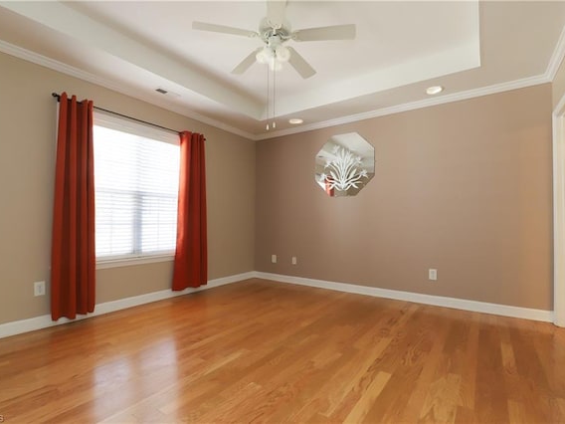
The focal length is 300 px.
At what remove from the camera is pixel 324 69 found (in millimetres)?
3488

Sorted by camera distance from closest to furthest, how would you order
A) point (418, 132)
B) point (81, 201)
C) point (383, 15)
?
1. point (383, 15)
2. point (81, 201)
3. point (418, 132)

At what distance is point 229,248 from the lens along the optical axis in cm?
494

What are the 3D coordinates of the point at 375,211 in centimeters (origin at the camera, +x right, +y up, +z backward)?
(131, 1, -421)

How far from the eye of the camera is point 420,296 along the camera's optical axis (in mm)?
3823

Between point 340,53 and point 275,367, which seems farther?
point 340,53

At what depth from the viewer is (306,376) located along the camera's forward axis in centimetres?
201

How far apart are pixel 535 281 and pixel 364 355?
2.24 meters

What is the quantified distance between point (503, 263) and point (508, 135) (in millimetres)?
1417

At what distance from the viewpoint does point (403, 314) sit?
3.36m

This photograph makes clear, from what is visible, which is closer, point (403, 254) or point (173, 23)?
point (173, 23)

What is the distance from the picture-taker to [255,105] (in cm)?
451

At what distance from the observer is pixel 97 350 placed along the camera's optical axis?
7.75 ft

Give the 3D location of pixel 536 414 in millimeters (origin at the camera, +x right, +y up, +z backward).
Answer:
(1385, -1104, -1635)

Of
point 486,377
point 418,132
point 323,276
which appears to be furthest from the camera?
point 323,276

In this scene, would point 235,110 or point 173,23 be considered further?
point 235,110

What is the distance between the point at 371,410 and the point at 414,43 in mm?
3146

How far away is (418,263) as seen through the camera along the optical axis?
12.7ft

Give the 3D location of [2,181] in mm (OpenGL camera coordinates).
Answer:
(-2478, 267, -2606)

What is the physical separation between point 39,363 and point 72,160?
182cm

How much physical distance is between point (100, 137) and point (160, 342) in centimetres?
230

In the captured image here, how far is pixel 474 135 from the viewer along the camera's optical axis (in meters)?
3.52

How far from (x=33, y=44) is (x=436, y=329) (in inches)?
178
